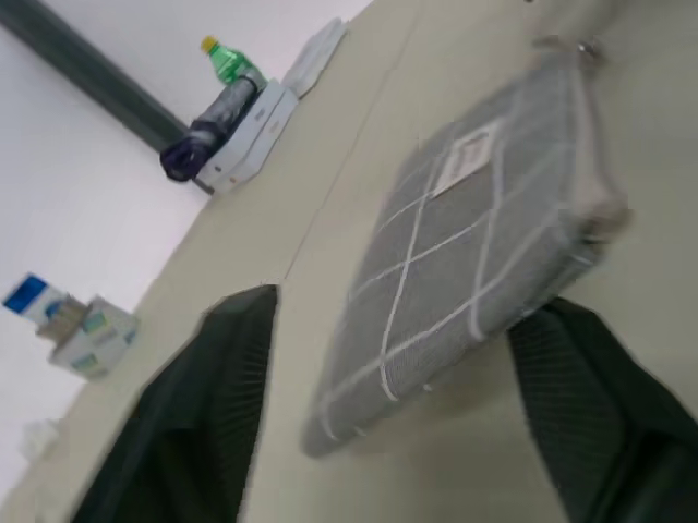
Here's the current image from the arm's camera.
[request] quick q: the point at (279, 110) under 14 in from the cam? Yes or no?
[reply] no
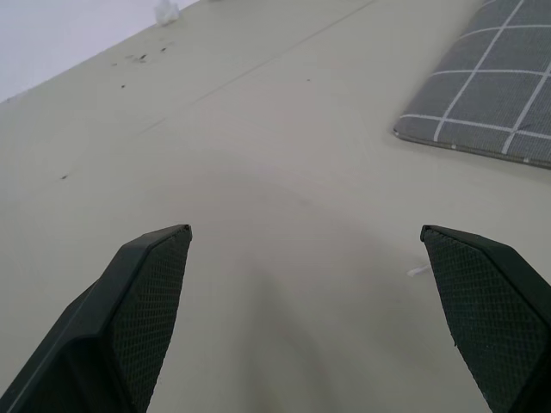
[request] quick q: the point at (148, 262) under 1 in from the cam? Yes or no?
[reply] no
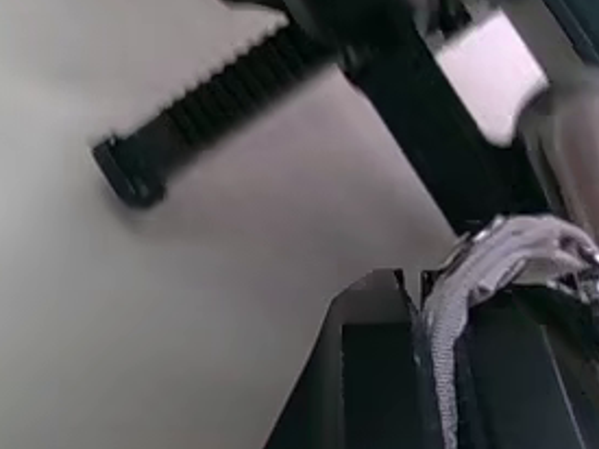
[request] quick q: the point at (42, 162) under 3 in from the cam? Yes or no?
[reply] no
